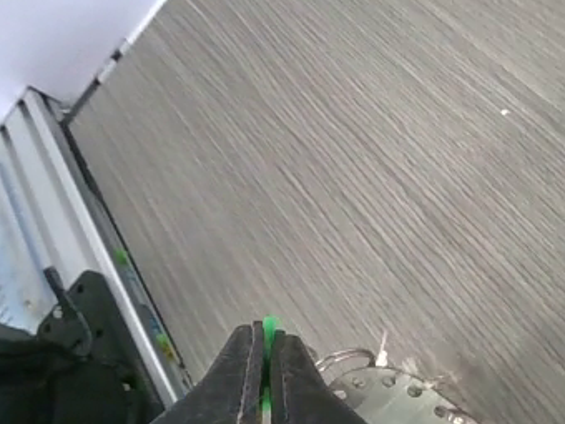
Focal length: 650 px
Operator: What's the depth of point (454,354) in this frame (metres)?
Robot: 0.278 m
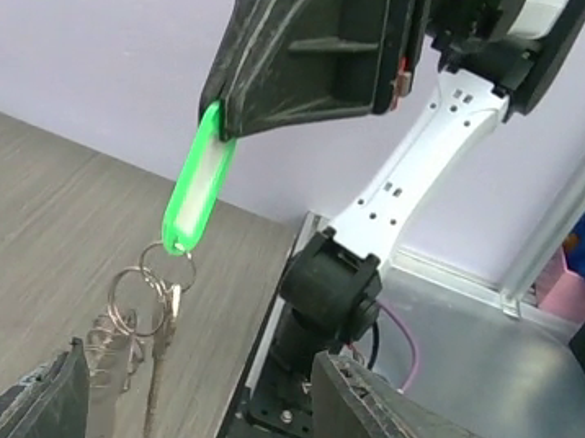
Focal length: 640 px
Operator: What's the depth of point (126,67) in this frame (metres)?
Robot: 0.852 m
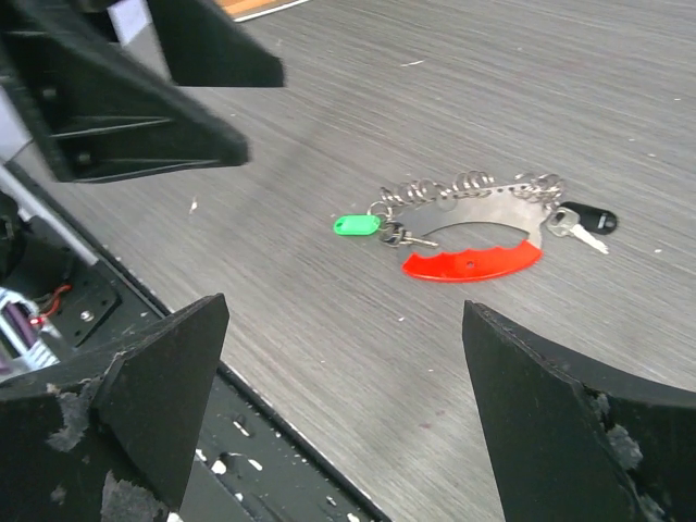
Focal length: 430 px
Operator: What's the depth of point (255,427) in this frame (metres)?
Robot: 0.363 m
